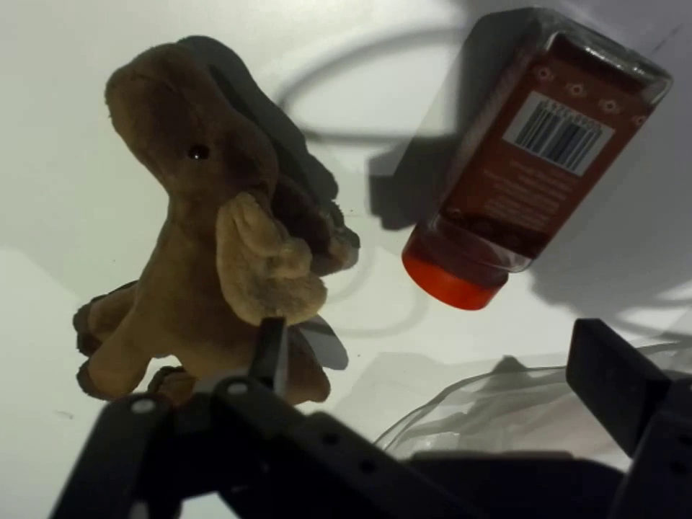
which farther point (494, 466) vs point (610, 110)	point (610, 110)
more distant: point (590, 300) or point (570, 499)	point (590, 300)
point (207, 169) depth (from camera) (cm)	19.8
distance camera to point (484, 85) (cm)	21.0
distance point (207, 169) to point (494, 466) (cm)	14.8
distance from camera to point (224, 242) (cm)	20.3
